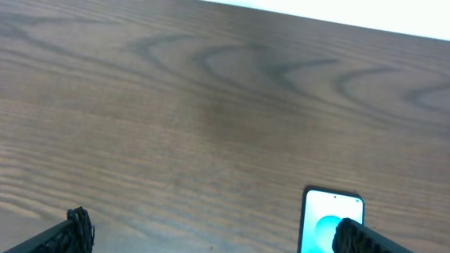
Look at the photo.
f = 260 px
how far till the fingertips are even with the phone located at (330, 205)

182 millimetres.

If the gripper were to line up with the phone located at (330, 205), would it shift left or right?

Right.

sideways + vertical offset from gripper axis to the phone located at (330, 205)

Right: 147 millimetres, down: 139 millimetres.

